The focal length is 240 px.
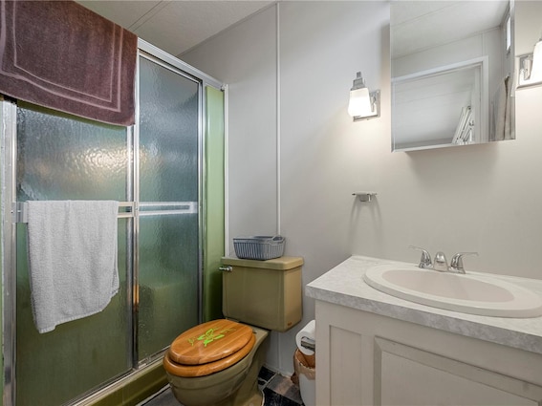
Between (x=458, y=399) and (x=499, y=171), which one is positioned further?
(x=499, y=171)

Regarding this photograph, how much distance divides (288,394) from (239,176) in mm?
1391

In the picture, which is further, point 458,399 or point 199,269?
point 199,269

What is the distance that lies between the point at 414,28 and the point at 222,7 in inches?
47.9

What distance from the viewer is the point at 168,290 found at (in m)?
1.60

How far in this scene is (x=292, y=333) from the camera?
152 centimetres

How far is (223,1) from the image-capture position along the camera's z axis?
5.16 feet

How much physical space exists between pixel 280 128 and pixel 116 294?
4.43ft

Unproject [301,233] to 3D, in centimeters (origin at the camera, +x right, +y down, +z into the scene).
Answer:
(19, 19, 149)

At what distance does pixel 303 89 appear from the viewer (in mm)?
1474

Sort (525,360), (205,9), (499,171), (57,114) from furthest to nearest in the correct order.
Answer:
(205,9)
(57,114)
(499,171)
(525,360)

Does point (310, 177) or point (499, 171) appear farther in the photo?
point (310, 177)

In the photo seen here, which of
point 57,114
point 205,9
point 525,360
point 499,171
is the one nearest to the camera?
point 525,360

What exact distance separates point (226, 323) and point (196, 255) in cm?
55

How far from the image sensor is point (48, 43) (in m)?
1.10

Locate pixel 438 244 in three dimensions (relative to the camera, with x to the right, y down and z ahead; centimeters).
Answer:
(77, 19, 107)

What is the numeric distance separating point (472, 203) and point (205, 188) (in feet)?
5.00

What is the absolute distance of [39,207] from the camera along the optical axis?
108cm

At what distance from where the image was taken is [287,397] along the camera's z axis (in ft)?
4.46

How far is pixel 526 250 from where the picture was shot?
2.96 ft

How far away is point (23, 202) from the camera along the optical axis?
1.08 m

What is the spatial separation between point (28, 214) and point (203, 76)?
1283 mm

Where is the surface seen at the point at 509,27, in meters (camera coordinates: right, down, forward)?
(0.94, -0.70, 0.91)
